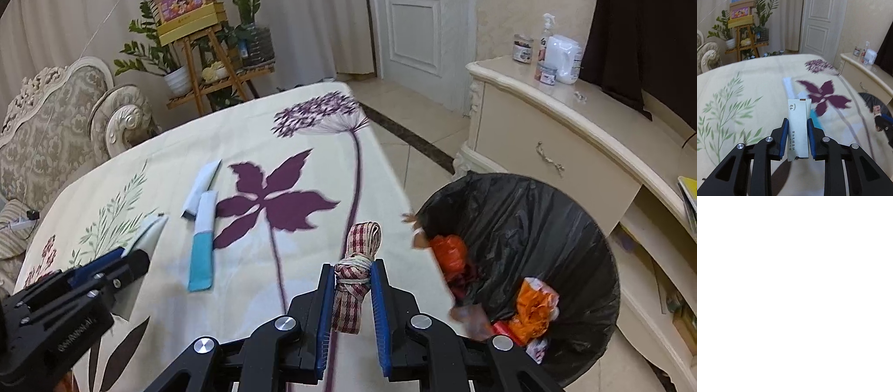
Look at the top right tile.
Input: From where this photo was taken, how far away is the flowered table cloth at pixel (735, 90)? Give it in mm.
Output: Roughly 216mm
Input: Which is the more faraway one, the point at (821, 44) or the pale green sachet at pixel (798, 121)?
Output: The point at (821, 44)
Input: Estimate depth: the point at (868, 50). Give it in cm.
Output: Roughly 68.4cm
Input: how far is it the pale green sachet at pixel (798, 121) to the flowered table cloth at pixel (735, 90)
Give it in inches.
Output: Roughly 7.6in
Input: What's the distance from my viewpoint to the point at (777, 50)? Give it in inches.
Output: Roughly 71.7in
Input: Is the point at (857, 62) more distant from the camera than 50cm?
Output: Yes
